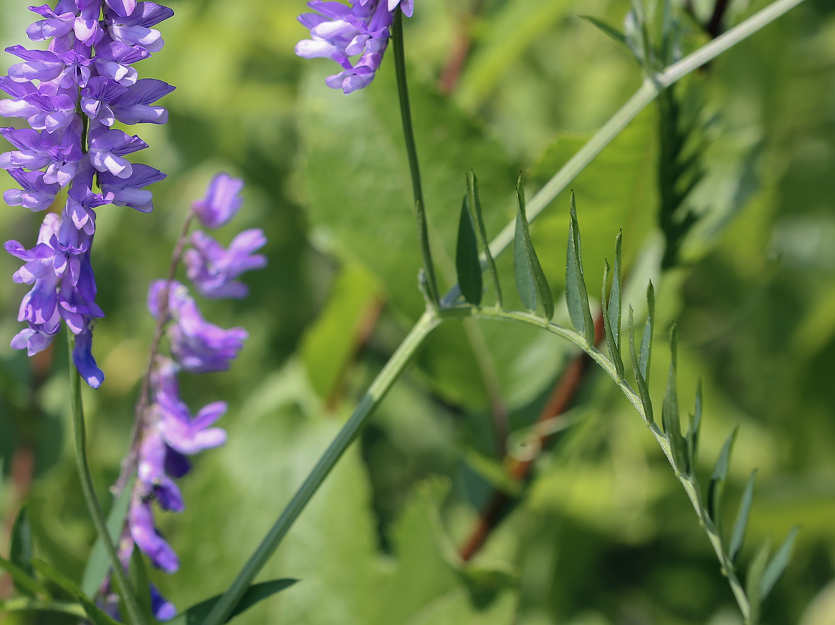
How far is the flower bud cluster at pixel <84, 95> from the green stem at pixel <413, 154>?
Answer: 46 mm
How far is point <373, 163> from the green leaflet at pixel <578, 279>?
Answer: 98 mm
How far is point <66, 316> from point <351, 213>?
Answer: 114 mm
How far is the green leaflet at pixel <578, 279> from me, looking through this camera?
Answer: 213 mm
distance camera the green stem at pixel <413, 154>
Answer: 210 mm
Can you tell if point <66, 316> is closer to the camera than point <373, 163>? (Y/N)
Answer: Y
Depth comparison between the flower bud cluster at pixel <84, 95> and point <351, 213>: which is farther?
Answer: point <351, 213>
